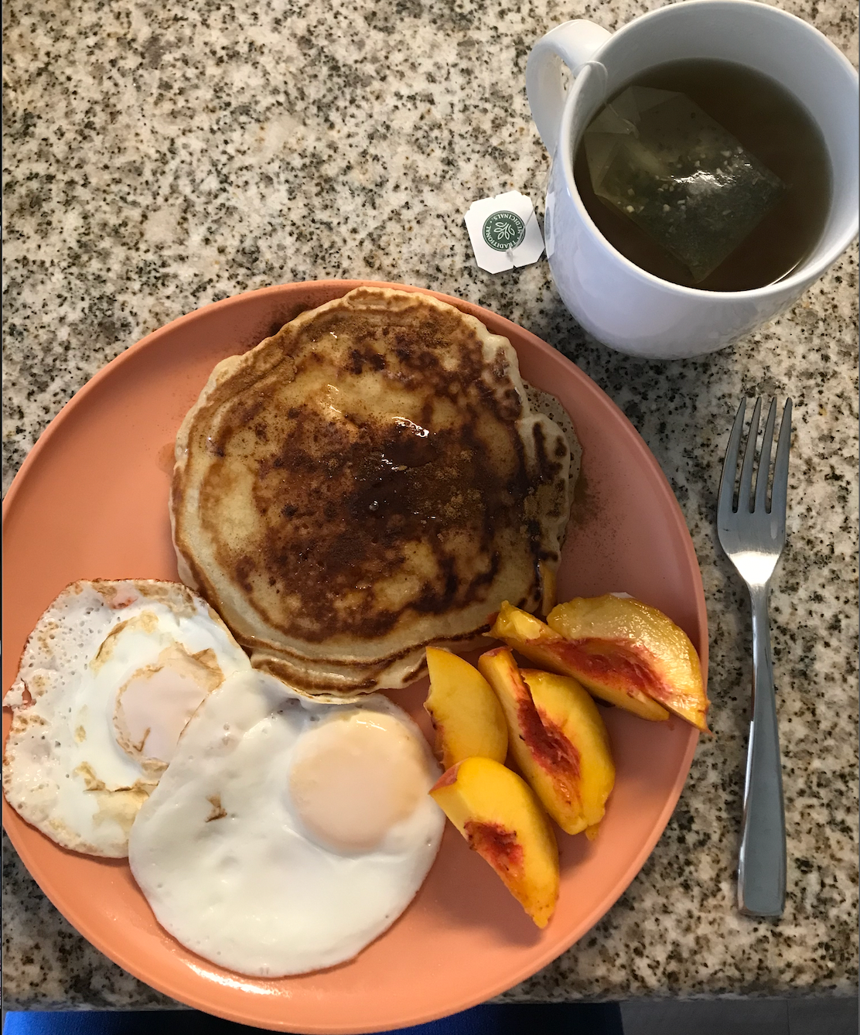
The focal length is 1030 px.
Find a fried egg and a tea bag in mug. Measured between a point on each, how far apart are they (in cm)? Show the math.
Fried egg: at (287, 827), depth ≈ 37.1 cm
Tea bag in mug: at (679, 175), depth ≈ 30.9 cm
Difference in the image plane ≈ 24.9 cm
Depth difference = 37.1 - 30.9 = 6.2 cm
Total distance = √(difference in the image plane² + depth difference²) = √(24.9² + 6.2²) = 25.7 cm
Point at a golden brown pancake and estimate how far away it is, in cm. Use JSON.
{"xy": [366, 490], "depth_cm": 36.6}
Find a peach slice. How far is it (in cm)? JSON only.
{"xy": [554, 740], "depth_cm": 35.1}
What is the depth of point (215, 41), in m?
0.415
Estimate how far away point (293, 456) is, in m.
0.367
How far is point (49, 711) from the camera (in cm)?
37.3
